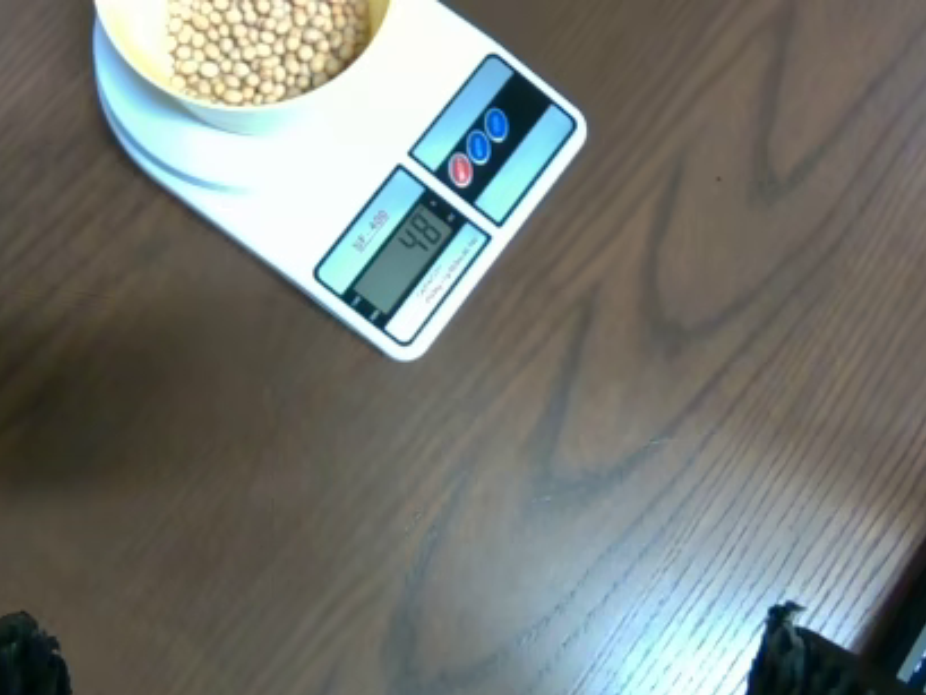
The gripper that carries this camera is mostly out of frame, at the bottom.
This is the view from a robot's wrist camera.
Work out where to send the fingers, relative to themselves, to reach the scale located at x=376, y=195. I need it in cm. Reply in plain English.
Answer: 1.7 cm left, 1.0 cm up and 28.0 cm forward from the fingertips.
